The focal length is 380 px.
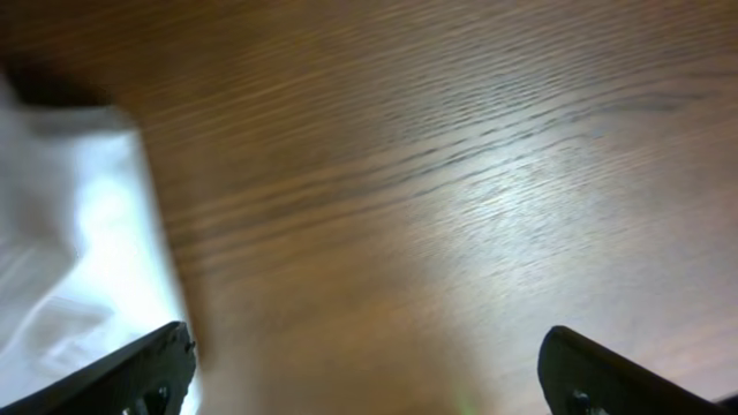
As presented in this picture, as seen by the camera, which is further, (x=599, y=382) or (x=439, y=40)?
(x=439, y=40)

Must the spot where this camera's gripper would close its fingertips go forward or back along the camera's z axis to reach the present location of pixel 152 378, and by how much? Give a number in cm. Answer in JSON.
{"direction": "back", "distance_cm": 1.7}

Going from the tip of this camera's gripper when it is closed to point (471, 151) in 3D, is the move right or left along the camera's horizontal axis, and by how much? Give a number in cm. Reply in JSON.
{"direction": "right", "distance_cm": 5.0}

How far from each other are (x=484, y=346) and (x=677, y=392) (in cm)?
21.2

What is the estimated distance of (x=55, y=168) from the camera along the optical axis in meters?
0.144

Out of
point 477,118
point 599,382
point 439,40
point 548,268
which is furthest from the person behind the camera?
point 548,268

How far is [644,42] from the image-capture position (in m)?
0.165

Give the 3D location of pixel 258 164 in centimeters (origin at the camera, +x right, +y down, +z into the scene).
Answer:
(-4.5, -1.8, 15.9)

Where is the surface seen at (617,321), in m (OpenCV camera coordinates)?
(0.187, 0.086, 0.276)

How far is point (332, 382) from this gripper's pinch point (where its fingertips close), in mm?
173

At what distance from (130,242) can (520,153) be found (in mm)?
186

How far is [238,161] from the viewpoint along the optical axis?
15.6 cm

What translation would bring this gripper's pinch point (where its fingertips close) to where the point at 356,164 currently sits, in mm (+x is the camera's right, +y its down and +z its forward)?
(-4, -54, 73)

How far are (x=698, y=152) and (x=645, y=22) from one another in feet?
0.301

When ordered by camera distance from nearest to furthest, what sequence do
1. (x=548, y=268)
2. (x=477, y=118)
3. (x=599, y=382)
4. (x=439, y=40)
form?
(x=599, y=382), (x=439, y=40), (x=477, y=118), (x=548, y=268)

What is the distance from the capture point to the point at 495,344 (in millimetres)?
260

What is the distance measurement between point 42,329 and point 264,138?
148 millimetres

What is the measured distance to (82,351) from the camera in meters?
0.192

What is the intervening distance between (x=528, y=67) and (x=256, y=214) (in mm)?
136

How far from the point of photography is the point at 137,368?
0.239 ft

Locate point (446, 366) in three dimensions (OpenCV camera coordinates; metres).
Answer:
(0.057, 0.112, 0.262)

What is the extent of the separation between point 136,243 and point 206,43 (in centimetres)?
9.5

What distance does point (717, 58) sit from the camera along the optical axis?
0.578ft

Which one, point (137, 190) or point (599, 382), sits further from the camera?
point (137, 190)

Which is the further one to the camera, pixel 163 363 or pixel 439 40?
pixel 439 40

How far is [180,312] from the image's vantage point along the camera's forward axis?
19.2cm

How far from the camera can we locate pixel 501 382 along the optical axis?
0.946 feet
